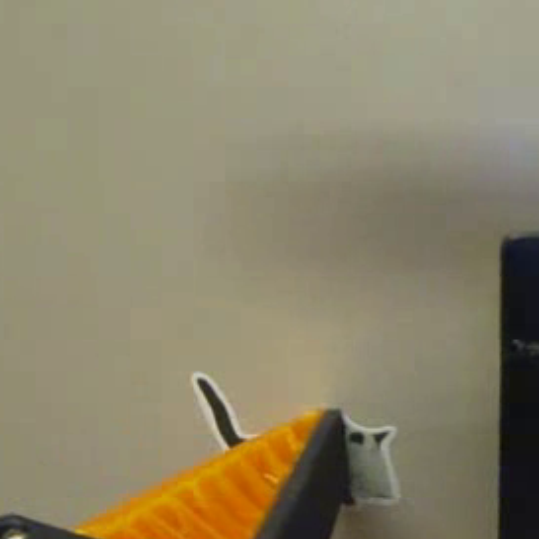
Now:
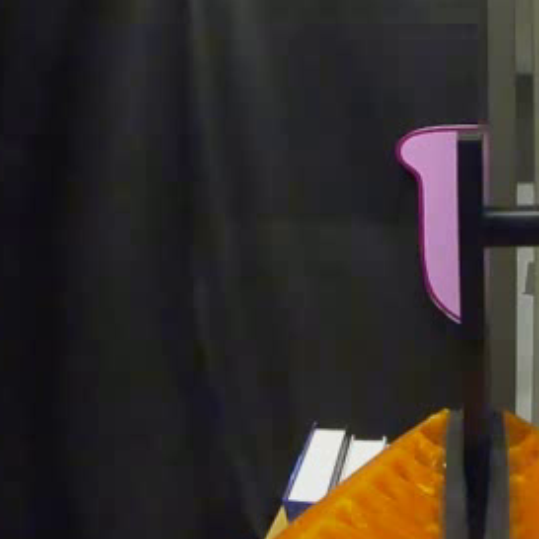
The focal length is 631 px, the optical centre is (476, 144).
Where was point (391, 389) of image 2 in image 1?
hidden
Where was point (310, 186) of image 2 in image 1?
hidden
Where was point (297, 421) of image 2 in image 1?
hidden
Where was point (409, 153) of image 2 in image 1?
hidden
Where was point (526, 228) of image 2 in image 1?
moved
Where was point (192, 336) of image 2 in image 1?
out of view
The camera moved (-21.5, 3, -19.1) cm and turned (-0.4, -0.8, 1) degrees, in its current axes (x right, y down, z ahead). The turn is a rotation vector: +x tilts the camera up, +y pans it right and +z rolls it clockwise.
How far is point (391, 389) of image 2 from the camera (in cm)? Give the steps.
Same point in image 1: hidden, so can't triangulate
Estimated depth ≈ 80.0 cm
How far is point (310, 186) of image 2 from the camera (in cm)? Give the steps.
Same point in image 1: hidden, so can't triangulate
Estimated depth ≈ 78.4 cm
